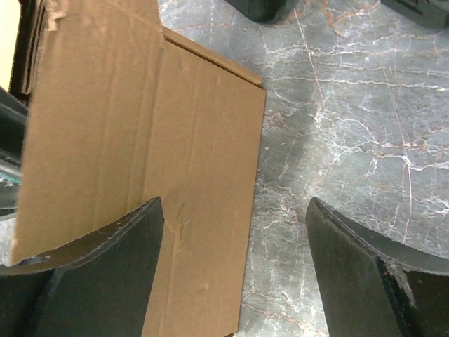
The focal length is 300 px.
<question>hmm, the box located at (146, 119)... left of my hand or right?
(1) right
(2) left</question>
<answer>2</answer>
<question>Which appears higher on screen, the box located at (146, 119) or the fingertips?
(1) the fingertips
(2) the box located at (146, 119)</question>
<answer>2</answer>
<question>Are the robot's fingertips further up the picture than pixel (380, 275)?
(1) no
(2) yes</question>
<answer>2</answer>
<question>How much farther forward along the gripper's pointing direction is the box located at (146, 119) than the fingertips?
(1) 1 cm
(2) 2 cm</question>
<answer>2</answer>
